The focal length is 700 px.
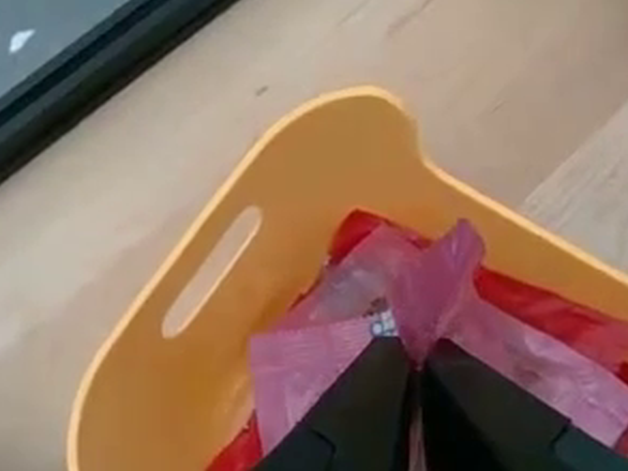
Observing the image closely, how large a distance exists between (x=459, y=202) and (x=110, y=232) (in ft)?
0.48

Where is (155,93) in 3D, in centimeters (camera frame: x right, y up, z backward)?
(-6.9, 6.2, -31.2)

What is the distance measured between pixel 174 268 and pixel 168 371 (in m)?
0.04

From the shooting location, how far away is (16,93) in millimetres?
307

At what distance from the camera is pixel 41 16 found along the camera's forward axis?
4.539 feet

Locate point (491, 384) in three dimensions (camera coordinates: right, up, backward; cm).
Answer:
(2.2, -1.8, -8.4)

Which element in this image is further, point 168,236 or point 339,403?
point 168,236

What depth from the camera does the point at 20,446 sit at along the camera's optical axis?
0.26 meters

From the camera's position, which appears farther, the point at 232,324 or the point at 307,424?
the point at 232,324

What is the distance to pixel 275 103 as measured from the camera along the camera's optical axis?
11.84 inches

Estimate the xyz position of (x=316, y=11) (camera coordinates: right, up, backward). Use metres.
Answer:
(0.001, 0.101, -0.315)

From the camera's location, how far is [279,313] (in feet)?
0.81

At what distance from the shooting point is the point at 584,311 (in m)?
0.22

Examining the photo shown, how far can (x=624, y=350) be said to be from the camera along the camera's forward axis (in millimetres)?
217

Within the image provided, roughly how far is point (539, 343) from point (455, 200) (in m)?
0.05

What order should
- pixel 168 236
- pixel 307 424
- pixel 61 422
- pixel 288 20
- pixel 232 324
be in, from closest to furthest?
pixel 307 424 → pixel 232 324 → pixel 61 422 → pixel 168 236 → pixel 288 20

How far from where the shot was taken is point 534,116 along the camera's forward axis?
0.921 feet

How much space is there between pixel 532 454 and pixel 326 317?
0.18 m

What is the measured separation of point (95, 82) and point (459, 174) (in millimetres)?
160

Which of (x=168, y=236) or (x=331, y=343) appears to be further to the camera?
(x=168, y=236)

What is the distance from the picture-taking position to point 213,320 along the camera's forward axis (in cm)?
22.2

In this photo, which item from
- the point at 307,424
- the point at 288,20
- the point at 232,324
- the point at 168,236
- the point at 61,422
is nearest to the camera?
the point at 307,424
